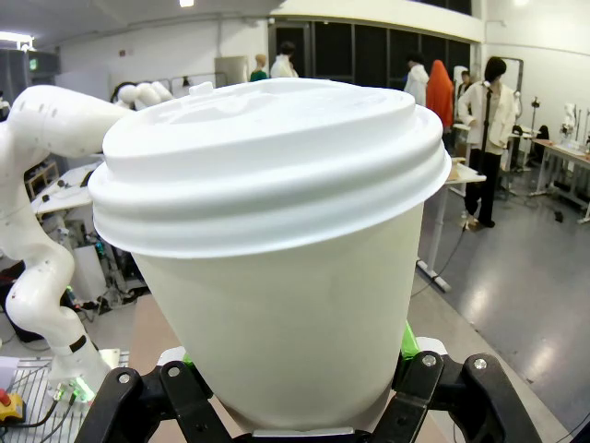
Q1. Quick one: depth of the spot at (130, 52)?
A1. around 15.0 feet

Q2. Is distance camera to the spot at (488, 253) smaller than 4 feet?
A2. nope

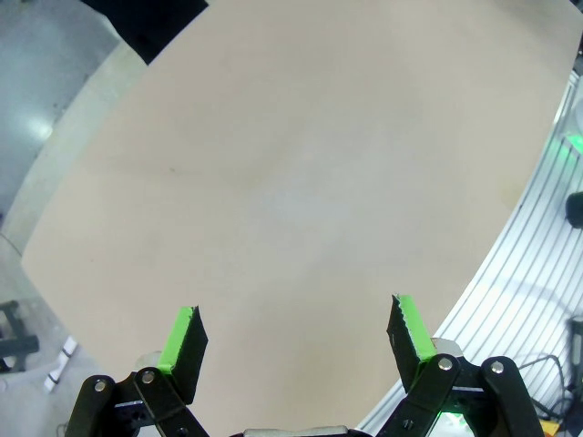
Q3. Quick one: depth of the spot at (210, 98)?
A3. around 1.5 feet

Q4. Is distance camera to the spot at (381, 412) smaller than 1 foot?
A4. nope

